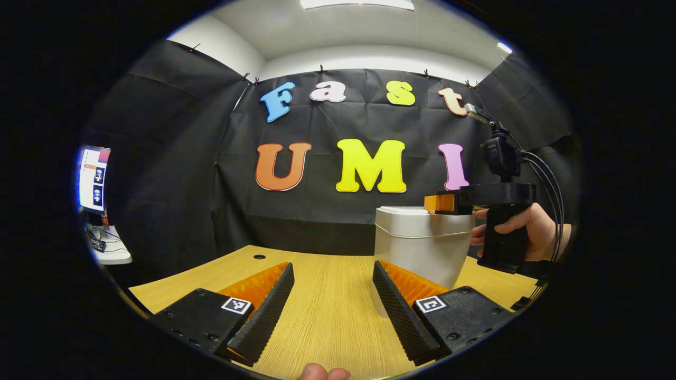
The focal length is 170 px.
Find the depth of the spot at pixel (x=223, y=87).
Somewhere near 638 millimeters.
Camera distance of the spot at pixel (x=237, y=296)?
75 millimeters.
How far does the camera sit from the spot at pixel (x=278, y=124)?
The depth is 836 millimeters.
Can you tell me which is farther away, the spot at pixel (x=344, y=284) or the spot at pixel (x=368, y=296)?
I'd go with the spot at pixel (x=344, y=284).
What's the distance from my viewpoint to the spot at pixel (x=224, y=121)?
The camera is 737 millimeters from the spot at pixel (x=224, y=121).
